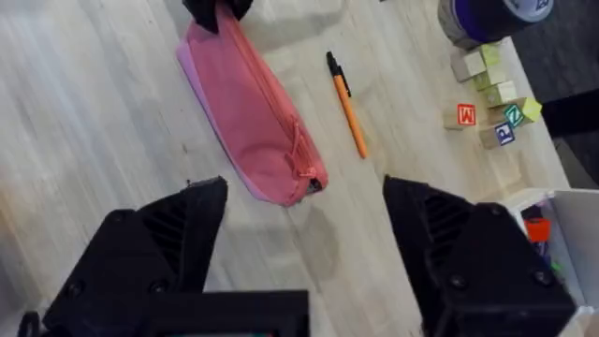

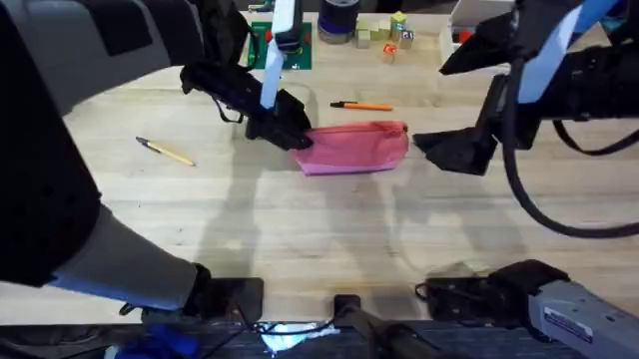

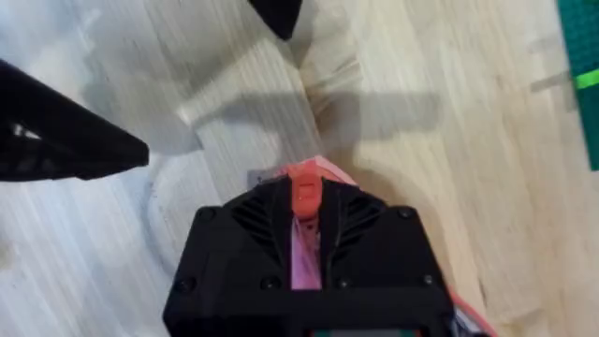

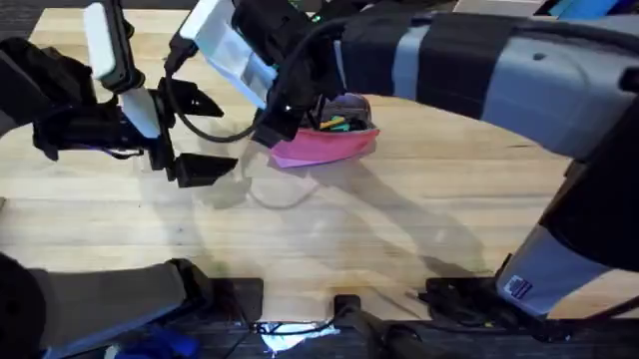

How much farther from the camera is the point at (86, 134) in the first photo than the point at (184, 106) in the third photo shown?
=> 10.4 cm
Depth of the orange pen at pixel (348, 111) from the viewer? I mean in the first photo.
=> 44.6 cm
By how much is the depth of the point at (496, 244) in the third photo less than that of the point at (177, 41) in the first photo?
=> 11.2 cm
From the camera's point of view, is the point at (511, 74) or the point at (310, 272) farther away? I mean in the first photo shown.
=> the point at (511, 74)
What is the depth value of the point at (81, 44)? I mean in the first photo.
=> 37.1 cm
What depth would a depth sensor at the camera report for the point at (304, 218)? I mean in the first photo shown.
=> 42.4 cm
